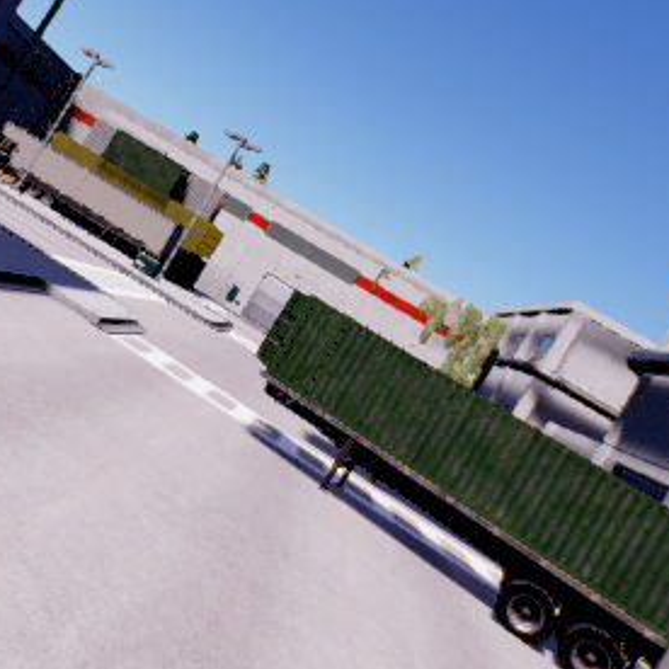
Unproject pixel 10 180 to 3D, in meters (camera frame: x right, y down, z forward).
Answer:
(-20.42, -9.65, 45.30)

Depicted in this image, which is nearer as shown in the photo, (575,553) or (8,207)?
(575,553)

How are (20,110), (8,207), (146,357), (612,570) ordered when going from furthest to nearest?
(20,110) > (8,207) > (146,357) > (612,570)

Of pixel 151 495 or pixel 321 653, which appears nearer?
pixel 321 653

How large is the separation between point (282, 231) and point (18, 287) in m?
51.8

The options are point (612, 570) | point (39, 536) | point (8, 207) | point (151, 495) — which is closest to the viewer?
point (39, 536)

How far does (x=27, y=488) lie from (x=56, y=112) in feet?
221

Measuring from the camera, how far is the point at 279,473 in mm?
17056

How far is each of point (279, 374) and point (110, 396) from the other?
532 centimetres

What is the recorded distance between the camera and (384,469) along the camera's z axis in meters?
18.2

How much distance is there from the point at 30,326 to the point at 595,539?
1191cm

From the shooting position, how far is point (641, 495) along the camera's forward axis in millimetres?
16863

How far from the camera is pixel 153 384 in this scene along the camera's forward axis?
17570 mm

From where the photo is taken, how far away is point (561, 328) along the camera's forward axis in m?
72.3

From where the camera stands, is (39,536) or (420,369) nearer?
(39,536)

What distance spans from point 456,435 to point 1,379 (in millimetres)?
10043

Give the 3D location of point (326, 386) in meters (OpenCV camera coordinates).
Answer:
(-0.34, 1.08, 18.35)

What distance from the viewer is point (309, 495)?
1685cm

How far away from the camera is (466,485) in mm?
17498

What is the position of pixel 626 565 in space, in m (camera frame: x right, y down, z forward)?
(5.31, 4.20, 16.76)

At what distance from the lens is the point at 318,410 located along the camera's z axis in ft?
59.6

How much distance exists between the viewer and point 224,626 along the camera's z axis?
27.4 feet

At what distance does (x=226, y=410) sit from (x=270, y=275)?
49.7 m
